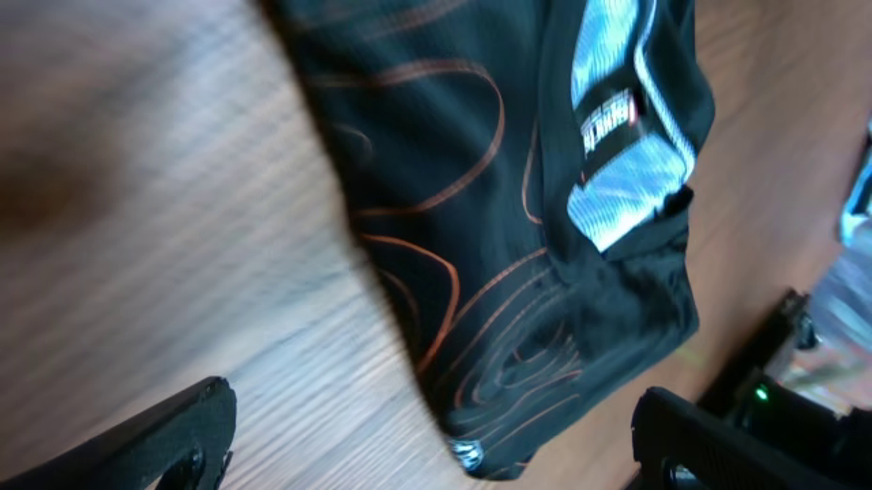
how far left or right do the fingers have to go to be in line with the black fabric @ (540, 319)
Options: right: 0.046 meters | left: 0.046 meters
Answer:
right: 0.046 meters
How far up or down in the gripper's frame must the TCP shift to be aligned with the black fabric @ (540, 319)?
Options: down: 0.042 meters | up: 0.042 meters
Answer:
down: 0.042 meters
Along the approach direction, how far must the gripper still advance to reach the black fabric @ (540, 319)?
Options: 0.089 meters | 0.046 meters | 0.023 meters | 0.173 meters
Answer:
0.089 meters
